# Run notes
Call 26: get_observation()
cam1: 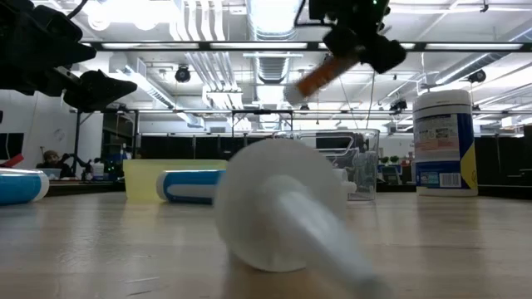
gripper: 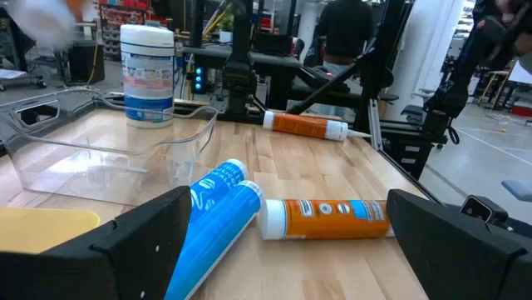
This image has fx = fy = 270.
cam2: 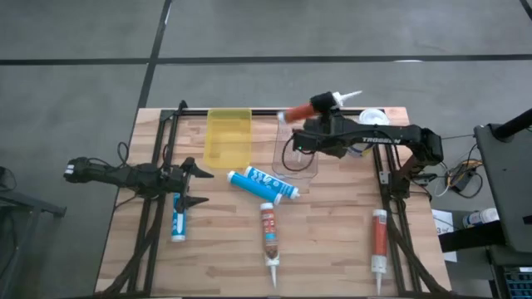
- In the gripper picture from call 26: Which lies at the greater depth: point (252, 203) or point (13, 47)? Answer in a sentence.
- Point (13, 47) is the more distant one.
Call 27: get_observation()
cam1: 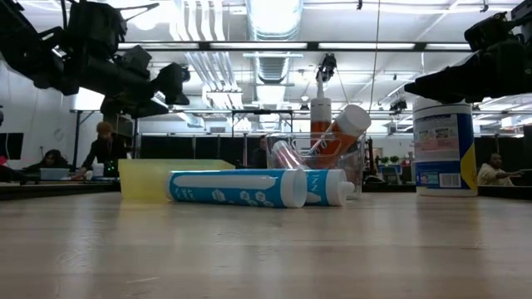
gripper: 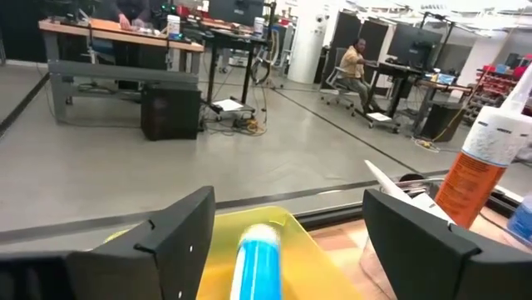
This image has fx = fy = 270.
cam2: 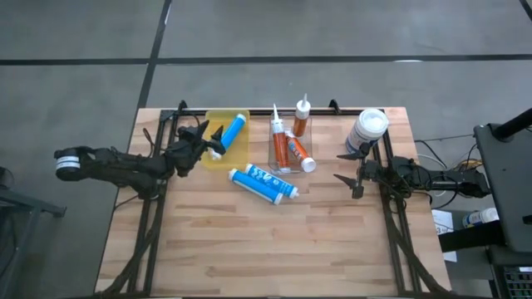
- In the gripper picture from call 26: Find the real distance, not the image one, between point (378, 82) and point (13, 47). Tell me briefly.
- Around 440.0 cm.
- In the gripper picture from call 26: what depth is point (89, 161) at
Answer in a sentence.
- It's roughly 34.2 cm from the lens.
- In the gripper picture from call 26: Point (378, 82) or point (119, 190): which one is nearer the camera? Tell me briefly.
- point (119, 190)
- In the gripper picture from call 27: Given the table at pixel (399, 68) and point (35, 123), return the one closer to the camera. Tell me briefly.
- Going with point (35, 123).
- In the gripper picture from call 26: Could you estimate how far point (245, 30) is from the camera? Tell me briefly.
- About 64.9 cm from the camera.
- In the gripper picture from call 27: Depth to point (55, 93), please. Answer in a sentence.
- Its depth is about 231.2 cm.
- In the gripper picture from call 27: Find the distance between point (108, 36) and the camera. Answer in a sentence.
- The camera is 215.5 cm from point (108, 36).
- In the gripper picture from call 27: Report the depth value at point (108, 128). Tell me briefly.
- 246.3 cm.
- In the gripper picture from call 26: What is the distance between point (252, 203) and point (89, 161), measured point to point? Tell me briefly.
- ~21.7 cm
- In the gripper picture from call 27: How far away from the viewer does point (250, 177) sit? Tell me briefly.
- About 218.8 cm from the camera.
